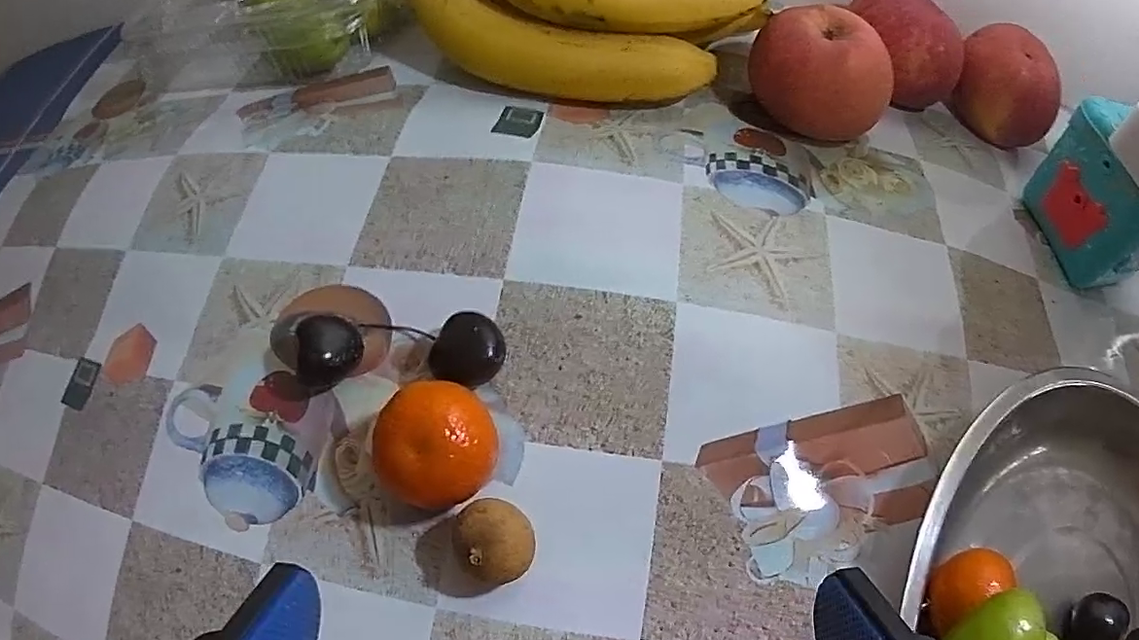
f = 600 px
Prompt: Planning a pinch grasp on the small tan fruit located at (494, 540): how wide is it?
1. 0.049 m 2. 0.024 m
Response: 2

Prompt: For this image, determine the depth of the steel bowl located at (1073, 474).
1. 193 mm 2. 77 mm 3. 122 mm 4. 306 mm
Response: 1

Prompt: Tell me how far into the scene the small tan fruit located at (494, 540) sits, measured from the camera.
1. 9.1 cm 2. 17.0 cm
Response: 2

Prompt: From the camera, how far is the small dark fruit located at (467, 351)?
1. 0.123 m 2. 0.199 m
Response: 2

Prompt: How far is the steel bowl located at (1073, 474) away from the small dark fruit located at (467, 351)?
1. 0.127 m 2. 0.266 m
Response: 2

